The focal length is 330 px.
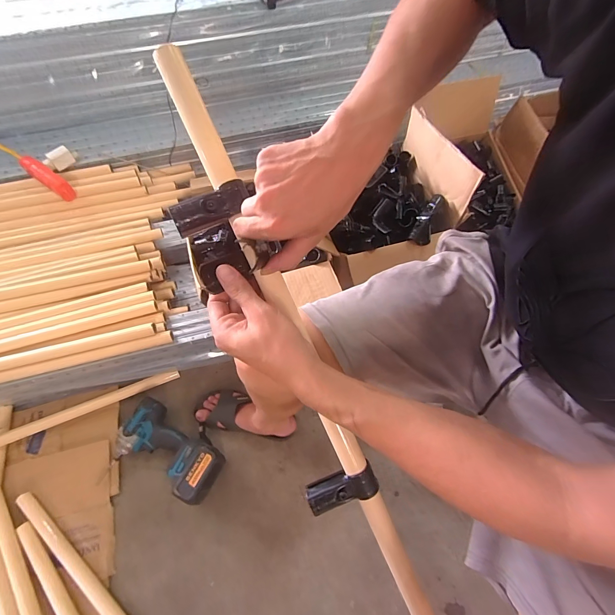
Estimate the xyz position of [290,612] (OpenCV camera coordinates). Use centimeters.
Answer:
(-3.3, 58.2, 63.0)

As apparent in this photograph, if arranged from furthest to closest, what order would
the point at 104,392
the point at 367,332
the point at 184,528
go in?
the point at 104,392 → the point at 184,528 → the point at 367,332

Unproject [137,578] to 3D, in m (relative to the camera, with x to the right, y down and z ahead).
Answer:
(-0.349, 0.557, 0.679)

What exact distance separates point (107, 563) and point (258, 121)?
121.8cm

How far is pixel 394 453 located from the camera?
0.28m

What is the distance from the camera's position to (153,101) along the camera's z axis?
40.43 inches

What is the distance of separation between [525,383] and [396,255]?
426 millimetres

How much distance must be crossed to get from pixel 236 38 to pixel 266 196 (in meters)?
1.02

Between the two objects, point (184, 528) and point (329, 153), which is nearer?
point (329, 153)

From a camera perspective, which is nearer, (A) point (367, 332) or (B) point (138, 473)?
(A) point (367, 332)

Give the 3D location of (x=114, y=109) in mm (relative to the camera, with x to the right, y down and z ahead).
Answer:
(-584, -599, 1001)

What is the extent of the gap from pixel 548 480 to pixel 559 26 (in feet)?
1.12

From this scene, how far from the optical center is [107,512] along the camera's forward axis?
73.5cm

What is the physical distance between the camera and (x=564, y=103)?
0.27 meters

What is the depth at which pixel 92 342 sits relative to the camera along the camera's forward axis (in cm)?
72.6

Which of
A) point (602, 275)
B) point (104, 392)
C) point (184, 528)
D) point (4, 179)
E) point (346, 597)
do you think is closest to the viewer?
point (602, 275)

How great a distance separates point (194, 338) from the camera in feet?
2.55

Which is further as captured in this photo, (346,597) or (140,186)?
(140,186)

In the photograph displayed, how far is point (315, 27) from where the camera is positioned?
102.3cm

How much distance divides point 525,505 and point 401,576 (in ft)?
0.82

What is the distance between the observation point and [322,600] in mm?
641

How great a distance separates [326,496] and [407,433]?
162 mm

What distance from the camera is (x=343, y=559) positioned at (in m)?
0.67
